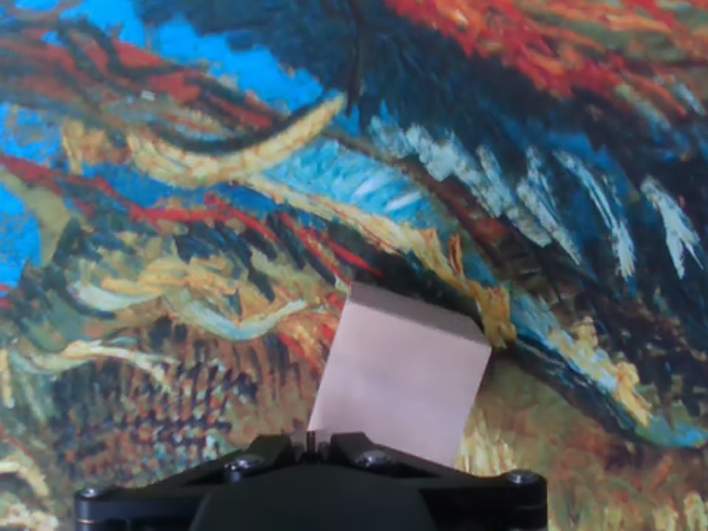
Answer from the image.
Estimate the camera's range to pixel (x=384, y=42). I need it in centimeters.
about 30.3cm
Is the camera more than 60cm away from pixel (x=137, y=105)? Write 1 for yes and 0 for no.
0
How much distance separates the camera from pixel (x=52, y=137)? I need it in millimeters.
about 313mm
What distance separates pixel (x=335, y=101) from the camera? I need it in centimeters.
about 30.6cm
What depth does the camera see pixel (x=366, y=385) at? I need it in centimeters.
about 26.4cm
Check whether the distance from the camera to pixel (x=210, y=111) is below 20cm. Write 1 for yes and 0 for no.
0
